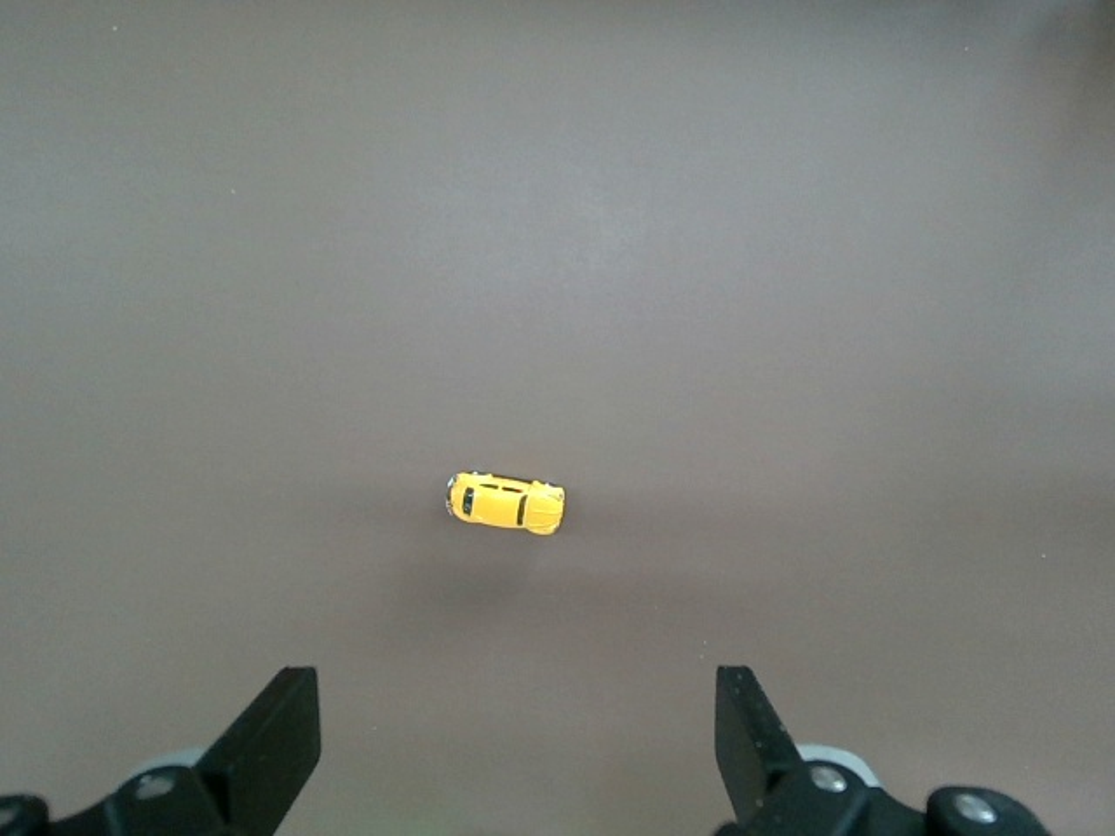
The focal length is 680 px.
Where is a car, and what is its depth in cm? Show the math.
Pixel: (506, 505)
Opposite edges: (446, 492), (563, 512)
Apparent span = √((563 - 446)² + (512 - 492)²) = 119 px
Real span ≈ 11.0 cm
Distance from the camera = focal length · real span / apparent span = 680 · 11.0 / 119 = 62.9 cm
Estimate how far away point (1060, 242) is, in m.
0.615
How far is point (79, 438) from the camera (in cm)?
64.8
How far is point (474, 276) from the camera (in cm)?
62.5
